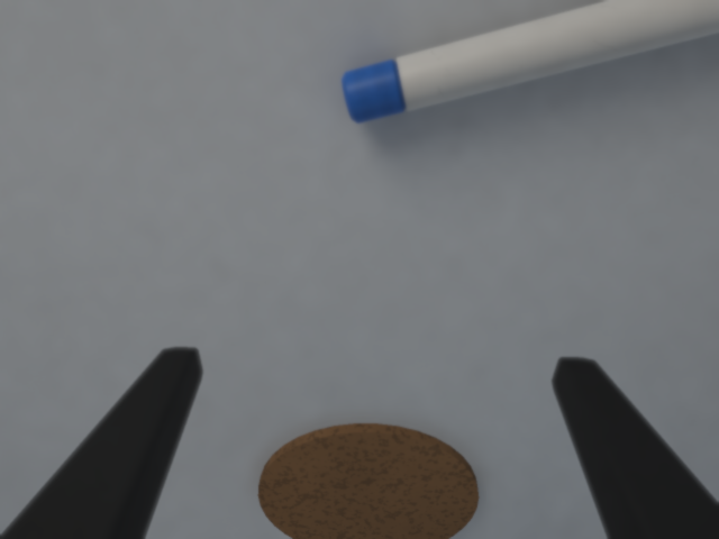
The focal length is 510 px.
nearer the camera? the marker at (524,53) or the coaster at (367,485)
the marker

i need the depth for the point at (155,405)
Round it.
0.08 metres

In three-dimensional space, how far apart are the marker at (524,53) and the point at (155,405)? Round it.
0.10 metres

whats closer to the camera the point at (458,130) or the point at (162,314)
the point at (458,130)

